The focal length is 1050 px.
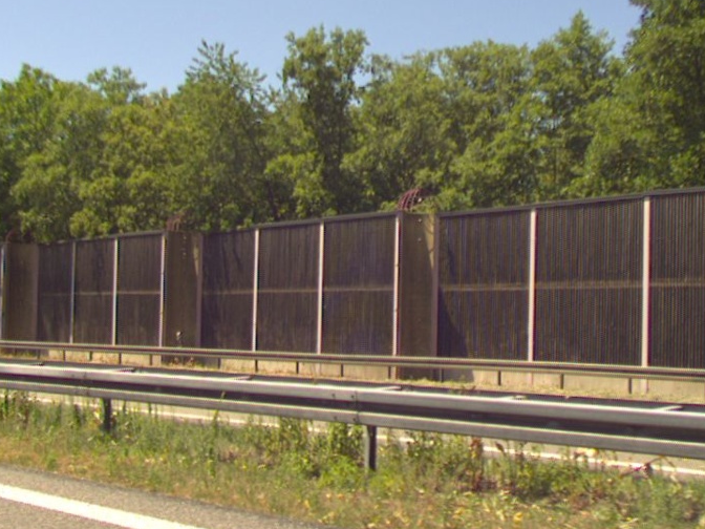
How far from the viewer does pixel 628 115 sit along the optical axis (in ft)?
101

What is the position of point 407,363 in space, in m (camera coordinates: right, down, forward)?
(1.64, 2.90, 31.43)

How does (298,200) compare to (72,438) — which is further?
(298,200)

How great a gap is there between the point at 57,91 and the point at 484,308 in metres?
29.3

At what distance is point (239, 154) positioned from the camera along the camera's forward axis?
4272 cm

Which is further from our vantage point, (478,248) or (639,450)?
(478,248)

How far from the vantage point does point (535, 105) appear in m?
35.7

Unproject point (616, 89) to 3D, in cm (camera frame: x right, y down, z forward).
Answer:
(781, -502, 3150)

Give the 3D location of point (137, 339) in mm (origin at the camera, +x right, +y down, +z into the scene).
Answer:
(-8989, 3055, 43246)

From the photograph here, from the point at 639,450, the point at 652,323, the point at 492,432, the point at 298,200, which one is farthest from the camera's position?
the point at 298,200

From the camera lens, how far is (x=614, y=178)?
32.2 metres

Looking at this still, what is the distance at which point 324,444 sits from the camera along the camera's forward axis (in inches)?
449

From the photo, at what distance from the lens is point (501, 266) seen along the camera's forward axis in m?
33.0

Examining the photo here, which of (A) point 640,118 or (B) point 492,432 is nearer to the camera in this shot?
(B) point 492,432

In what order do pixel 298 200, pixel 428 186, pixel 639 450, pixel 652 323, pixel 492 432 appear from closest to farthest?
pixel 639 450
pixel 492 432
pixel 652 323
pixel 428 186
pixel 298 200

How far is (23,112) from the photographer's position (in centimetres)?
5207

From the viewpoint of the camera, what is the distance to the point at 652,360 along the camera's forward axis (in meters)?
28.7

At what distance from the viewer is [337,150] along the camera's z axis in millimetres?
41217

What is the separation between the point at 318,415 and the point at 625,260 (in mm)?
21939

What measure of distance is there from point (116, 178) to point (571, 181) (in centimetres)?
2205

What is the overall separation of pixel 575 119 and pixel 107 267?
20.7m

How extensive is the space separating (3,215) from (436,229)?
25.6 m

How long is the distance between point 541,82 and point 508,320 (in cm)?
864
